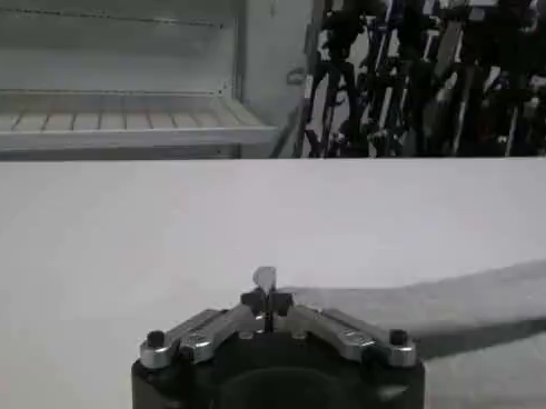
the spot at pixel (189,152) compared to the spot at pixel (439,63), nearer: The spot at pixel (189,152)
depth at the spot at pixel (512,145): 144 cm
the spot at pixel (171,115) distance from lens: 96 cm
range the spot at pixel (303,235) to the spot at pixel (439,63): 133 cm
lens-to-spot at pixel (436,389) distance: 23 cm
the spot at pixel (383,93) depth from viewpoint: 116 cm
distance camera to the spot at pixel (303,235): 38 cm
